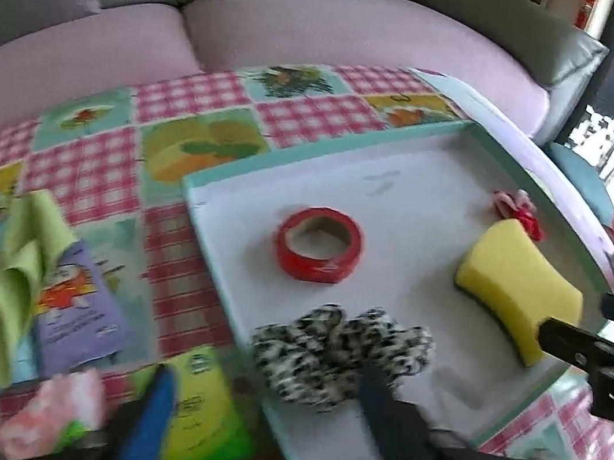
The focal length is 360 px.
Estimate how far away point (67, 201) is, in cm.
26.5
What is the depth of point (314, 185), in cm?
27.0
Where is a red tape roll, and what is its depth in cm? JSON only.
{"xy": [320, 253], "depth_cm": 23.7}
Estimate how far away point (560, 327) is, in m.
0.138
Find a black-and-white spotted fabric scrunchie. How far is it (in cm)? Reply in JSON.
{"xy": [341, 357], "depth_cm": 17.3}
